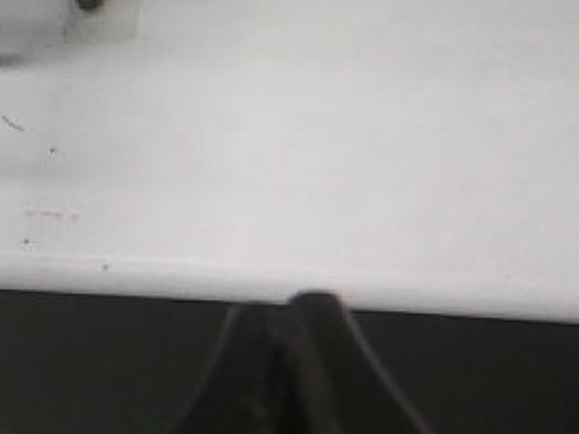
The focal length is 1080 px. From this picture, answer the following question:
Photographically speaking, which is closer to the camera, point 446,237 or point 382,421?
point 382,421

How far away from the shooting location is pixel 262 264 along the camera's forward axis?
1.314ft

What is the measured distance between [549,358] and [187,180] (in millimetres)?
751

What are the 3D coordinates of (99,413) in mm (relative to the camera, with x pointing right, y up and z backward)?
(-186, -191, -1092)

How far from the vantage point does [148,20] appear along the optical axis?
43.6 cm

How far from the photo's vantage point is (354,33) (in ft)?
1.415

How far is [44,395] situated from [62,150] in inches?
28.60

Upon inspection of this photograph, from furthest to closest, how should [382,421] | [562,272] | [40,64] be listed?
1. [40,64]
2. [562,272]
3. [382,421]

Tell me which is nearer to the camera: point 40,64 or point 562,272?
point 562,272

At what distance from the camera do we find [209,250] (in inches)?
15.86

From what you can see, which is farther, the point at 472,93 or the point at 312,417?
the point at 472,93

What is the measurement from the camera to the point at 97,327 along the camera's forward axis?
3.650 ft

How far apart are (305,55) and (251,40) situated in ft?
0.077

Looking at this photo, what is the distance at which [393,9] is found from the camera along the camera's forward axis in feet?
1.427

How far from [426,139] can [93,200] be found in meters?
0.129

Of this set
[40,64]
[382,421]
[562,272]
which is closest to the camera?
[382,421]

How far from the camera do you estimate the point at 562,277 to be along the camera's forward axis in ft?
1.299

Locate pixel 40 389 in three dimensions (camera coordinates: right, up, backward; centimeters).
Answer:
(-24.7, -16.9, -110.1)

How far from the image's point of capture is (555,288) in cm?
39.5

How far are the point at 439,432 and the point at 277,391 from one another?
1.009 m

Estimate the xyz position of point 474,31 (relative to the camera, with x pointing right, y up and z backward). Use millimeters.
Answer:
(75, 74, -430)

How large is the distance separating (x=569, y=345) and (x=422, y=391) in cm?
14.8

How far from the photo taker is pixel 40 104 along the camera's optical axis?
1.391 feet
